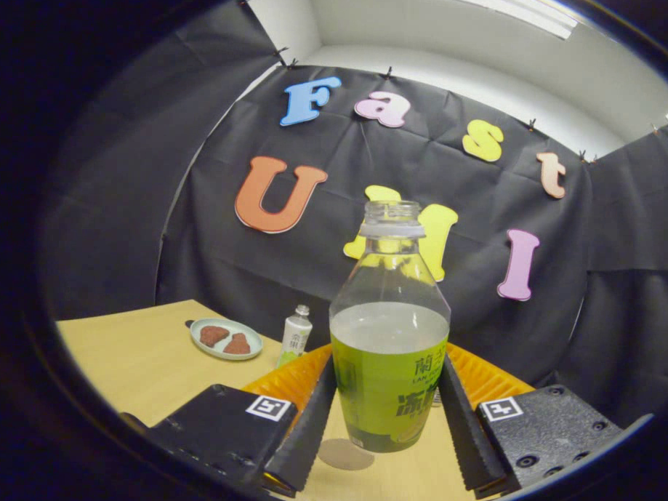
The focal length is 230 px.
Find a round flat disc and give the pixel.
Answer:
[346,454]

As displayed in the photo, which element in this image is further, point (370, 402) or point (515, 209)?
point (515, 209)

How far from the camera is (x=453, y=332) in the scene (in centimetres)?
65.9

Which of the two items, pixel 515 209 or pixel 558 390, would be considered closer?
pixel 558 390

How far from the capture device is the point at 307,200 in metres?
0.758

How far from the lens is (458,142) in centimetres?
74.4

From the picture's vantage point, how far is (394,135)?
30.13 inches

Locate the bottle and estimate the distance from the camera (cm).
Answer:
(389, 334), 9.4 cm

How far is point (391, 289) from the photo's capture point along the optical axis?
10.2 cm

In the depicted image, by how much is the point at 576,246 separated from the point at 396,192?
2.784 ft

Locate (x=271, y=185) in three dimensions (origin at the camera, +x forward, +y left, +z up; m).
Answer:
(0.779, 0.230, 0.255)

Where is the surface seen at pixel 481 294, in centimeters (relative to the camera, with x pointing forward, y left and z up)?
(65.6, -48.2, -17.2)

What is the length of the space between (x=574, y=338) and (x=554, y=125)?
1.354 m

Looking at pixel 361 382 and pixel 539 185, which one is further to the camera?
pixel 539 185

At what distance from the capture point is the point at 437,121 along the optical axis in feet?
2.491

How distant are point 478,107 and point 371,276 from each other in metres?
1.209

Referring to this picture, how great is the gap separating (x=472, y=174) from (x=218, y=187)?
38.02 inches

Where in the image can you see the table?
(137, 355)

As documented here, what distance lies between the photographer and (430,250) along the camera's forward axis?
70.6 centimetres

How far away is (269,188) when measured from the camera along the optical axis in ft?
2.554
